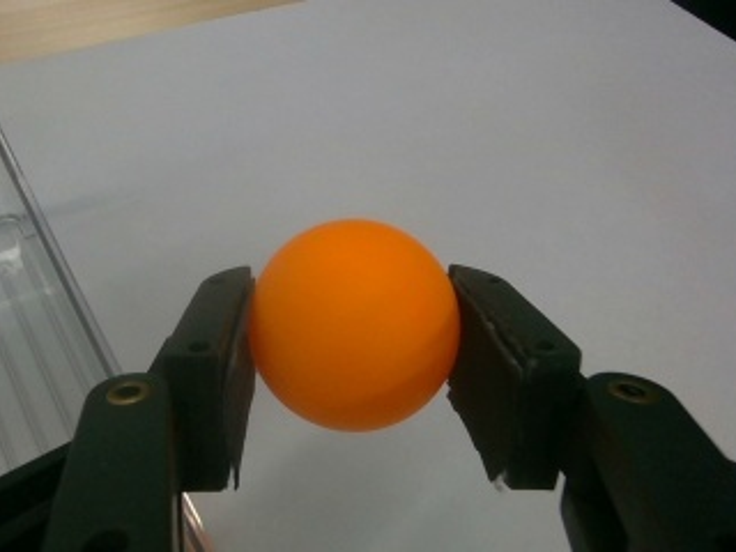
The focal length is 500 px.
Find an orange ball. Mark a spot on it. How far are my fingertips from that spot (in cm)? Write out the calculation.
Where the fingertips would meet: pixel (344, 309), depth ≈ 11.4 cm
Orange ball: pixel (353, 332), depth ≈ 7.0 cm
Forward = object depth − fingertip depth = 7.0 − 11.4 = -4.4 cm
Right of the fingertips ≈ -0.2 cm
Down from the fingertips ≈ 0.0 cm
Straight-line distance = √(forward² + right² + down²) = √((-4.4)² + (-0.2)² + 0.0²) = 4.4 cm
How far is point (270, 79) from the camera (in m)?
0.303
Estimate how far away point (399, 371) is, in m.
0.072
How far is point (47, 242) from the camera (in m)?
0.215
